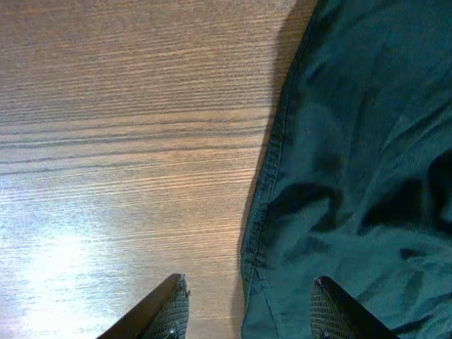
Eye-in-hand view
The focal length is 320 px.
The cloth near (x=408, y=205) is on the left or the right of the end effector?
Right.
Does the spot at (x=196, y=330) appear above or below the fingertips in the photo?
Below.
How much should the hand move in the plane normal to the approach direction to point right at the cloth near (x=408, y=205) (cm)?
Right by 11.4cm, then down by 4.2cm.
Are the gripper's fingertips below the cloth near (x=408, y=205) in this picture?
Yes.
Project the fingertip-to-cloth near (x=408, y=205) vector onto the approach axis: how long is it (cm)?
12.5cm.
